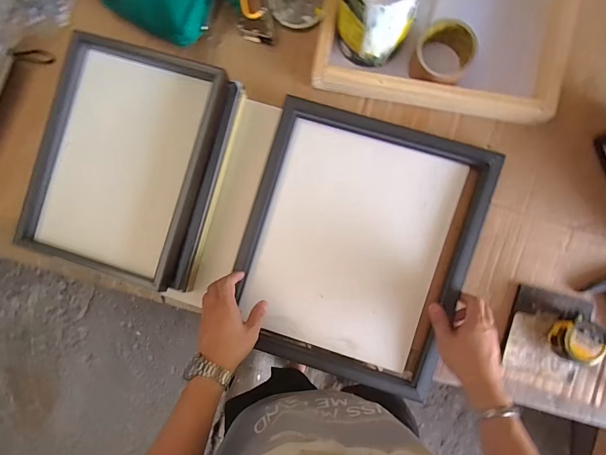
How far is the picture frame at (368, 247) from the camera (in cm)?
57.6
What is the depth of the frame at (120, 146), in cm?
55.0
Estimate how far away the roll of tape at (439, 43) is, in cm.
55.0
